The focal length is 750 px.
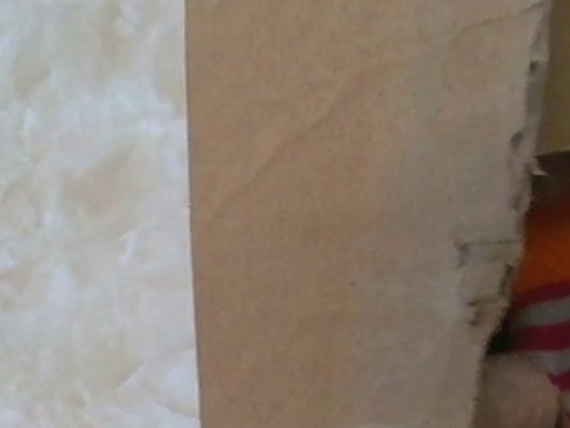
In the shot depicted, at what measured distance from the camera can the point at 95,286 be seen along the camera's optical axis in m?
0.373

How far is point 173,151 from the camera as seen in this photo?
0.359 metres

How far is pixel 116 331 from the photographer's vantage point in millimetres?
362

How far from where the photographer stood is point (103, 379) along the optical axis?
0.362 meters

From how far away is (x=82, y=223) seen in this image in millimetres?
383

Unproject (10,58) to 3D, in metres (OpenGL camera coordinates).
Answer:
(-0.158, 0.090, -0.430)

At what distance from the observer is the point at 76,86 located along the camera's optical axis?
398 mm

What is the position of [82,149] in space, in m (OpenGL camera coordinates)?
(-0.106, 0.034, -0.390)

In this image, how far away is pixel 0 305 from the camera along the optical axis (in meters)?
0.407

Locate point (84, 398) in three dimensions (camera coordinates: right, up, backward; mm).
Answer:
(-101, -93, -367)

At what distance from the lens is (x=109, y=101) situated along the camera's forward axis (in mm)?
385

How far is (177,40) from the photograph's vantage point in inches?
14.43
